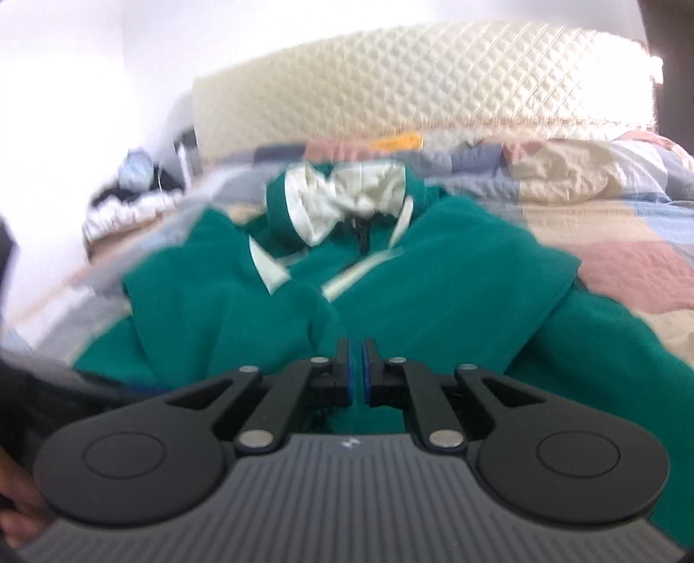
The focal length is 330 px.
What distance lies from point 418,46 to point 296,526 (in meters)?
1.10

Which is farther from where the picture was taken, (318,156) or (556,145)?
(318,156)

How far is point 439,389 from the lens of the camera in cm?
7.7

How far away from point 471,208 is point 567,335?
0.26 m

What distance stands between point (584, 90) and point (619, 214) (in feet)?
2.14

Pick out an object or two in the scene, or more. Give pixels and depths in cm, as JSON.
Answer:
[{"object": "quilted headboard", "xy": [435, 81], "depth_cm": 83.5}]

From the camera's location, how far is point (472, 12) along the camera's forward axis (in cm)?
76.5

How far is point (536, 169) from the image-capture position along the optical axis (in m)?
0.56

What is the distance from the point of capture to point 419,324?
0.24 metres

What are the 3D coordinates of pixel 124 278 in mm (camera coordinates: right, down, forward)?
(-284, -1, 344)

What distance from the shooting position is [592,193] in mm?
474

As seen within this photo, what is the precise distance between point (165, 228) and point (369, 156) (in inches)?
22.48

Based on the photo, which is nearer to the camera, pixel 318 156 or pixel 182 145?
pixel 318 156

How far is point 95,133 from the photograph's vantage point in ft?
3.30

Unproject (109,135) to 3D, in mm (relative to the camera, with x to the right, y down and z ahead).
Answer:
(-1107, -658, 1085)

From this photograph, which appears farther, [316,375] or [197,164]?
[197,164]

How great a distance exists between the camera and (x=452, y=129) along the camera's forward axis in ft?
2.92

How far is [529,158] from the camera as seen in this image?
0.58 meters
